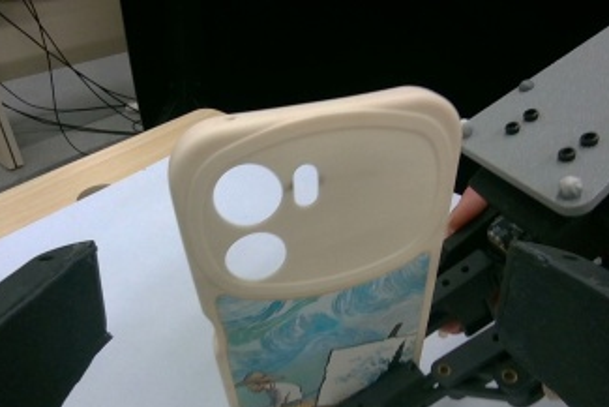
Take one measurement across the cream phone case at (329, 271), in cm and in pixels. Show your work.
True size ~ 7.7 cm
Opposite edges: (197, 293), (437, 254)
Size in pixels = sqrt((437 - 197)**2 + (293 - 254)**2) = 243 px
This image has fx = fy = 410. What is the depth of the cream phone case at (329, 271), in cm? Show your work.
Depth = focal length * true size / size in pixels = 410 * 7.7 / 243 = 13.0 cm
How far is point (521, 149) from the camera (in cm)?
13.0
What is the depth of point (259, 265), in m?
0.348
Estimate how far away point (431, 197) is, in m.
0.118
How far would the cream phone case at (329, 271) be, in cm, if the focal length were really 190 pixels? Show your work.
Depth = focal length * true size / size in pixels = 190 * 7.7 / 243 = 6.0 cm
